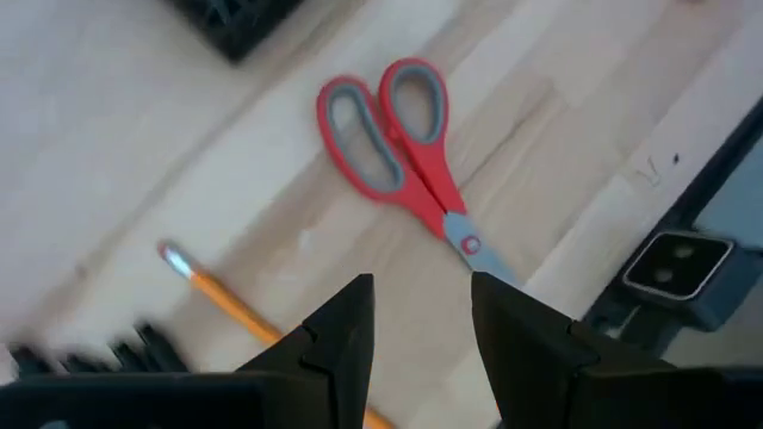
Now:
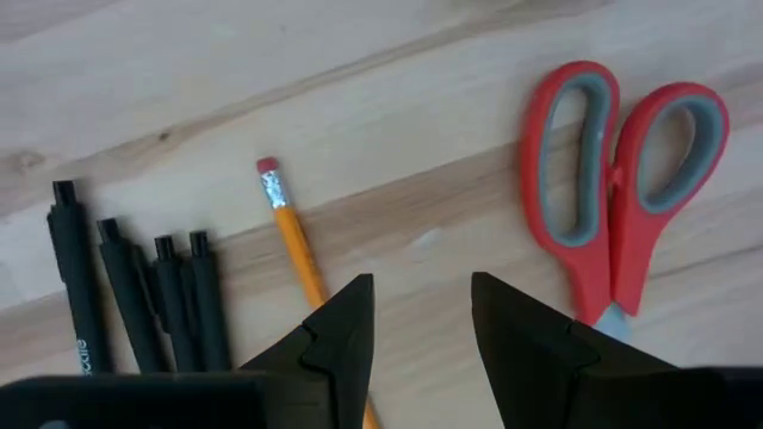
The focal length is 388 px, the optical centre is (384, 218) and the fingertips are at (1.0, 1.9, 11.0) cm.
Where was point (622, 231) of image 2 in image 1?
[420, 164]
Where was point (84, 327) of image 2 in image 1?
out of view
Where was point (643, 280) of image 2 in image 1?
[457, 191]
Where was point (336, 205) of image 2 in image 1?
[229, 251]
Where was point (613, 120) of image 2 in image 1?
[371, 103]
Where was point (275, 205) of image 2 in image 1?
[187, 275]
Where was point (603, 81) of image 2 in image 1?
[350, 84]
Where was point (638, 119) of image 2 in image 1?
[383, 94]
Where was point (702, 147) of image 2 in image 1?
[432, 91]
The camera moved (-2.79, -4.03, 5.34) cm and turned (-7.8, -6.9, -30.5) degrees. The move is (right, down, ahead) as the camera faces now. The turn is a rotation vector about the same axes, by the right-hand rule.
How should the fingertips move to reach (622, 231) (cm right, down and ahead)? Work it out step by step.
Same point in image 1: (420, 164)
Lens distortion: small
With the camera's turn undone = (420, 164) rotated by (7.8, 6.9, 30.5) degrees = (505, 149)
Disparity in x = 505 - 622 = -117 px
Pixels from centre = 505 - 384 = 121 px
Depth = (focal length * move right - pixels from centre * move ahead) / disparity = (388 * (-2.79) - 121 * 5.34) / (-117) = (-1082.52 - 646.14) / (-117) = -1728.66 / (-117) = 14.8 cm
Right of the camera = (x - centre x) * depth / focal length = (622 - 384) * 14.8 / 388 = 9.1 cm
Down from the camera = (y - centre y) * depth / focal length = (231 - 218) * 14.8 / 388 = 0.5 cm
Offset = (right, down, depth) - fingertips = (9.1, 0.5, 14.8) - (1.0, 1.9, 11.0) = (8.1, -1.4, 3.8) cm
Between the fingers? no
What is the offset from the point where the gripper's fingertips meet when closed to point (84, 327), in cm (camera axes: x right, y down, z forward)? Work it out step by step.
Same point in image 1: out of view, so can't triangulate
Depth by eye ~ 15.1 cm
Right of the camera ~ -11.9 cm
Down from the camera ~ 4.3 cm
Offset = (right, down, depth) - fingertips = (-11.9, 4.3, 15.1) - (1.0, 1.9, 11.0) = (-12.9, 2.4, 4.1) cm
Between the fingers? no
